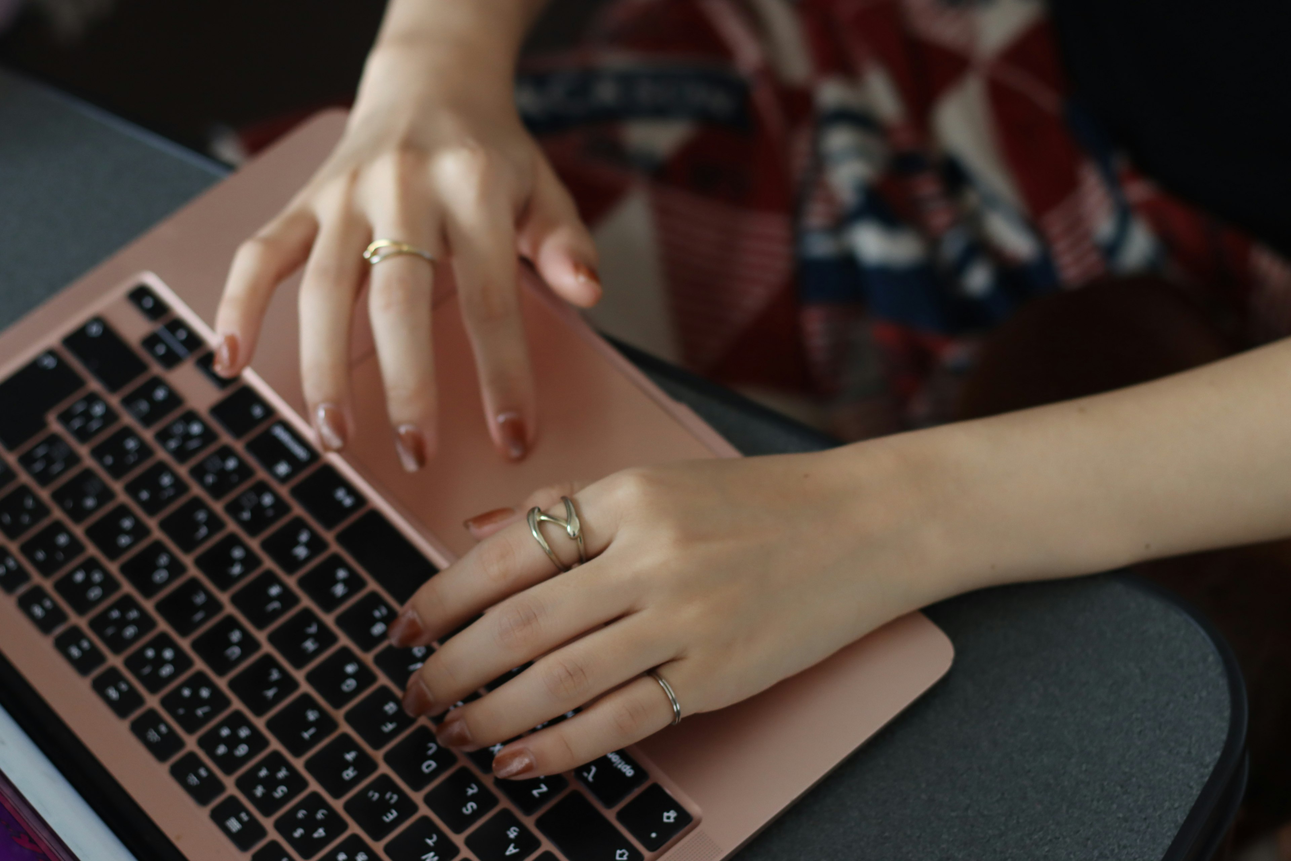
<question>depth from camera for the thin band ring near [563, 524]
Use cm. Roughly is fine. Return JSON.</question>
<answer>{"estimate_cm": 50}</answer>
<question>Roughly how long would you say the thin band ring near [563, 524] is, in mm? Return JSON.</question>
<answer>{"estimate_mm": 24}</answer>
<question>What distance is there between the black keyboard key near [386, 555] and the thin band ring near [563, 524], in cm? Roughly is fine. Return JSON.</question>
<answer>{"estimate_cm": 7}</answer>
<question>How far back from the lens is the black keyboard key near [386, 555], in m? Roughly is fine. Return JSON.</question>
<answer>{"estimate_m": 0.52}</answer>
